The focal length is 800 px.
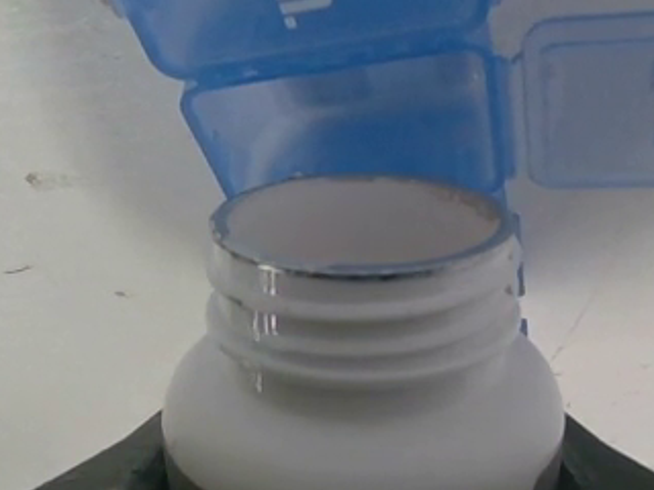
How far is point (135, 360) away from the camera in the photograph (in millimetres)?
192

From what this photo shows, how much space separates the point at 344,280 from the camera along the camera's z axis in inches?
3.10

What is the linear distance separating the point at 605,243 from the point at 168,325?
95 millimetres

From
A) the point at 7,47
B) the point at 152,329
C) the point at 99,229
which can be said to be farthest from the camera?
the point at 152,329

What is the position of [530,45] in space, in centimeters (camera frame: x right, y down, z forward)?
(2.3, -2.2, 8.9)

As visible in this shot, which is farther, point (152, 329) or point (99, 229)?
point (152, 329)

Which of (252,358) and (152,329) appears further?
(152,329)

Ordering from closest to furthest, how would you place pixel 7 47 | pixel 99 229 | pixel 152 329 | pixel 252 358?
pixel 252 358 → pixel 7 47 → pixel 99 229 → pixel 152 329

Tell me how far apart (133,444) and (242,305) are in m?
0.034

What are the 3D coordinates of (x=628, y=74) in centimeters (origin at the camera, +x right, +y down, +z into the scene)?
(3.4, -1.9, 8.8)

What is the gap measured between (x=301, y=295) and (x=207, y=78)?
2.9cm

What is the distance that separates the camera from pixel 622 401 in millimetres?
202

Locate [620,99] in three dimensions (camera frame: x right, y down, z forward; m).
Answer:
(0.034, -0.017, 0.091)

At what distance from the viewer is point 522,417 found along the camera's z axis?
87mm

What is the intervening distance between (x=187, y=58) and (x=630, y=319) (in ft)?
0.395

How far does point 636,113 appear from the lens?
9.2 centimetres

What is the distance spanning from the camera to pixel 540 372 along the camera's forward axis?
0.308ft

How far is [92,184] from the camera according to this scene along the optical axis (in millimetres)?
141

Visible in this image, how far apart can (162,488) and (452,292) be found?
1.78 inches

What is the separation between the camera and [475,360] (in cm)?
8.4

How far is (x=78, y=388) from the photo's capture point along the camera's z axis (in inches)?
8.06

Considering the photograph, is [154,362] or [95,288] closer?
[95,288]
